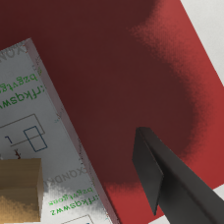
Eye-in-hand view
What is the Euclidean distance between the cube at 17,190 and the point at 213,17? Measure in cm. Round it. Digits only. 16
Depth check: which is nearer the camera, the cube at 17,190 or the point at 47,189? cube at 17,190
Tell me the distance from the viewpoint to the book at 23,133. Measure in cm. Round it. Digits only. 15
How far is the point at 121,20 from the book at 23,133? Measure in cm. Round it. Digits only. 10
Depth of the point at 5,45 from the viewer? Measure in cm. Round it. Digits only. 15
